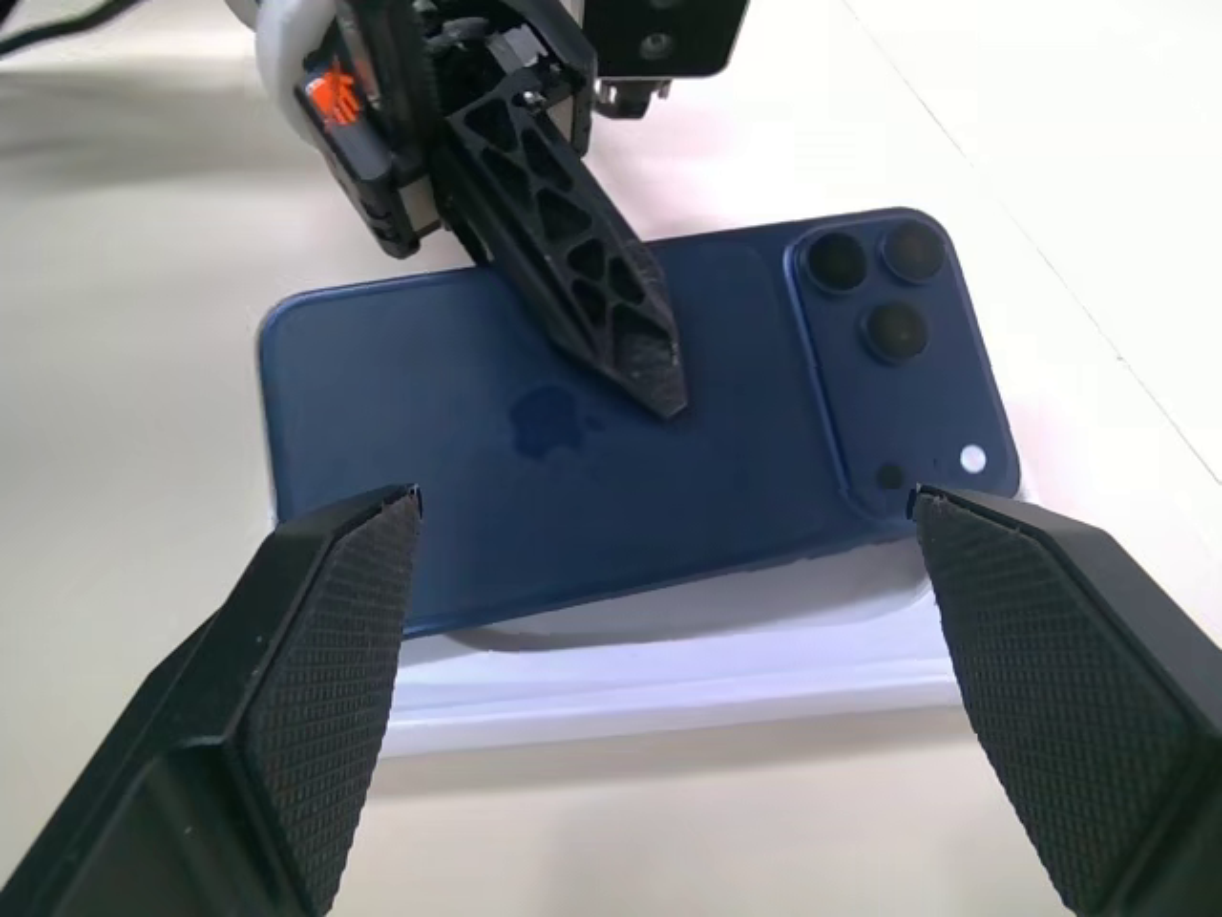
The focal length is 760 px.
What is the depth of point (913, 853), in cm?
14.6
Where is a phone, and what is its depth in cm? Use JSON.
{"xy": [842, 383], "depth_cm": 16.6}
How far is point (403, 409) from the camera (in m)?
0.158
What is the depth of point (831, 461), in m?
0.163
